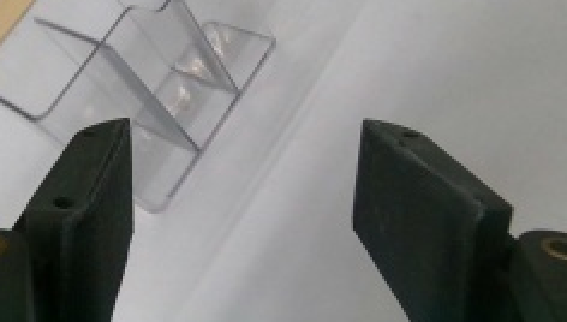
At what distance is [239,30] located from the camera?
0.280 m

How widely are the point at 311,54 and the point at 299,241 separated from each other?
0.365ft

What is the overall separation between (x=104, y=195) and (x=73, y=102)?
0.453ft

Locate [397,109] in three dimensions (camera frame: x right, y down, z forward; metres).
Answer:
(0.056, -0.026, 0.270)

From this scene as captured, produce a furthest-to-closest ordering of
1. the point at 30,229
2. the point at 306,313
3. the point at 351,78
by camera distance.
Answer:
the point at 351,78
the point at 306,313
the point at 30,229

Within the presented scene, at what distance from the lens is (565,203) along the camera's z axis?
0.229 meters

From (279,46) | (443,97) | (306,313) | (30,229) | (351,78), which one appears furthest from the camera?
(279,46)

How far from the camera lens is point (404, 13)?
0.974 ft

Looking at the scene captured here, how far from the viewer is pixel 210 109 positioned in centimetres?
28.5

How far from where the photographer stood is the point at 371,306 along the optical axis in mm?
230

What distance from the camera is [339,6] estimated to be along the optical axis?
31.2 cm

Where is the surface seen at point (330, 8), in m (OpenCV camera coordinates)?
(0.027, -0.090, 0.314)

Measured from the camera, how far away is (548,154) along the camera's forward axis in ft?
0.788

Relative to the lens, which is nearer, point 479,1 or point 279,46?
point 479,1

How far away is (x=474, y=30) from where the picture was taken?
0.279 m

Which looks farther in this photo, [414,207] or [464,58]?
[464,58]

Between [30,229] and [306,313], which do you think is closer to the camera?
[30,229]

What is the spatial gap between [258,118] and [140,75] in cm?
8.1

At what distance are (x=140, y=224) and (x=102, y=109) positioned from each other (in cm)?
8.5

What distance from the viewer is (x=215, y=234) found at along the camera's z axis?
10.47 inches

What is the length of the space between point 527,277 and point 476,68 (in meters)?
0.213

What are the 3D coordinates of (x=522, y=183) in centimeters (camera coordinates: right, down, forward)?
(10.0, 1.0, 23.8)

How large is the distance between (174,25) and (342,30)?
108 millimetres
